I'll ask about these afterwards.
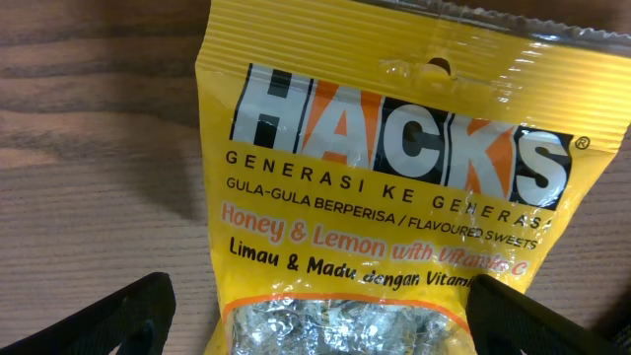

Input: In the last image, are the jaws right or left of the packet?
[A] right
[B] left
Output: B
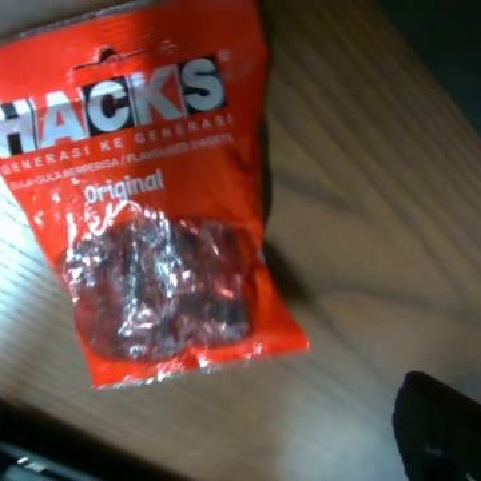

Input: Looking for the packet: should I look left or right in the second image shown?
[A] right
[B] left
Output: B
